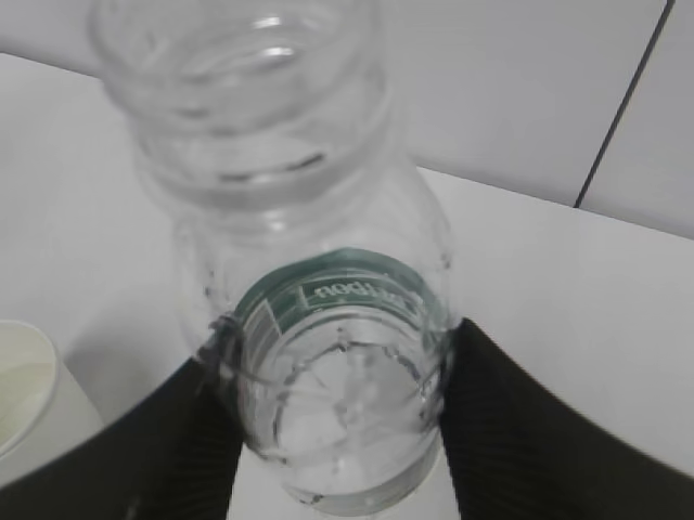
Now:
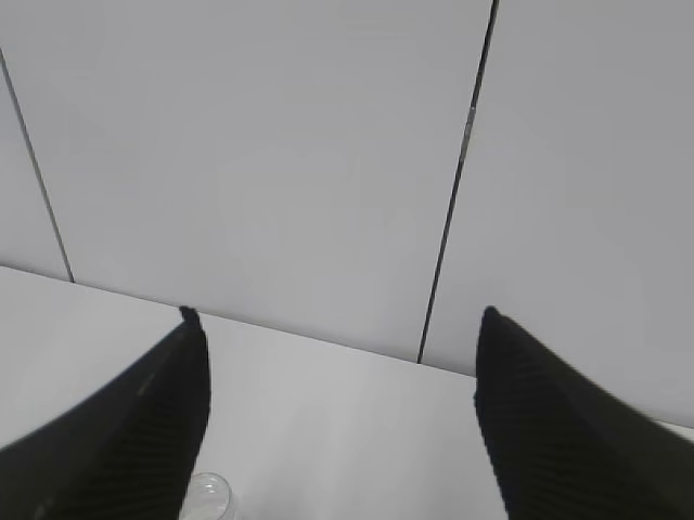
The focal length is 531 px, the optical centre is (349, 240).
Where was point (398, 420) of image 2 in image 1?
[540, 268]
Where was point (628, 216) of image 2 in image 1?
out of view
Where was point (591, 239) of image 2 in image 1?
out of view
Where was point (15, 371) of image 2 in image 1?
[85, 179]
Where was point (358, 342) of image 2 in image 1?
[488, 170]
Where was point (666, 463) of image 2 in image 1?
on the gripper
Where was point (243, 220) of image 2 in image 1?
out of view
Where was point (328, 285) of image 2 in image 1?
[457, 87]
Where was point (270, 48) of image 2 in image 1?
out of view
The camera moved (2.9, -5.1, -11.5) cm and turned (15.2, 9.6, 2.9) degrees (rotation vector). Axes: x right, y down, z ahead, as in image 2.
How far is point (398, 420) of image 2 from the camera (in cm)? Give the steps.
Same point in image 1: (540, 268)
Lens distortion: small
Without the rotation = (540, 268) rotated by (-15.2, -9.6, -2.9) degrees = (455, 403)
Shift in x = 455 - 398 = 57 px
Pixels from centre = 455 - 349 = 106 px
Depth = (focal length * move right - pixels from centre * move ahead) / shift = (531 * 2.9 - 106 * (-11.5)) / 57 = (1539.9 - (-1219)) / 57 = 2758.9 / 57 = 48.4 cm
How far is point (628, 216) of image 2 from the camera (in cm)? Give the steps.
Same point in image 1: out of view, so can't triangulate
Depth ~ 39.7 cm
